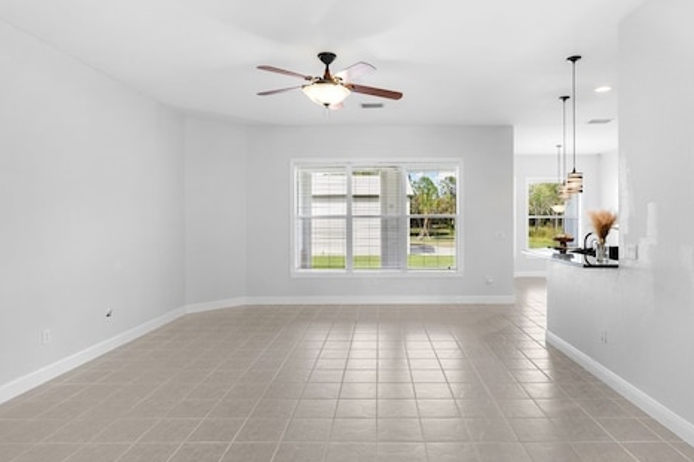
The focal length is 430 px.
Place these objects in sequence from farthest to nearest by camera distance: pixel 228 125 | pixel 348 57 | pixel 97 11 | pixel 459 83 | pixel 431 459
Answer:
pixel 228 125, pixel 459 83, pixel 348 57, pixel 97 11, pixel 431 459

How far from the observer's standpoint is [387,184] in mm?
6864

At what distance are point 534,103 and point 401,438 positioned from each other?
445 centimetres

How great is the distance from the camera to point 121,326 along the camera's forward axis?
488 centimetres

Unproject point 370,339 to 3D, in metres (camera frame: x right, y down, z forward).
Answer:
(0.29, 1.20, 4.75)

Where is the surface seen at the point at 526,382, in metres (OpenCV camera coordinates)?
(1.47, 1.23, 3.34)

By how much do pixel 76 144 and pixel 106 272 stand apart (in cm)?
129

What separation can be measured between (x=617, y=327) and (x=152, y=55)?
14.7 feet

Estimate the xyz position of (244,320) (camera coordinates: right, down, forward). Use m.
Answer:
(-1.32, 1.17, 5.83)

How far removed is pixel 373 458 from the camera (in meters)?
2.38

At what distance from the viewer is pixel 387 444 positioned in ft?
8.25

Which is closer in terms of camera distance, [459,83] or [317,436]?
[317,436]

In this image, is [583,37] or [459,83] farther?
[459,83]

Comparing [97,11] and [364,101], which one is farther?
[364,101]

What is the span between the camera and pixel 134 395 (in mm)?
3451

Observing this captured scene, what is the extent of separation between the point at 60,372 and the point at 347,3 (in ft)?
12.5

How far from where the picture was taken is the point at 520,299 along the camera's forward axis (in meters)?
6.88

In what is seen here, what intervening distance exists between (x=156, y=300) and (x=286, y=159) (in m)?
2.70

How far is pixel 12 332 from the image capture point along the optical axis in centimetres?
349

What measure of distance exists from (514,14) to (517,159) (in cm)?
708

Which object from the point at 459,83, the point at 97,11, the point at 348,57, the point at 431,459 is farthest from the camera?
the point at 459,83

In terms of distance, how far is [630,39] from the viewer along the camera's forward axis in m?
2.83

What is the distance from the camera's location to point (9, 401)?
3410 mm
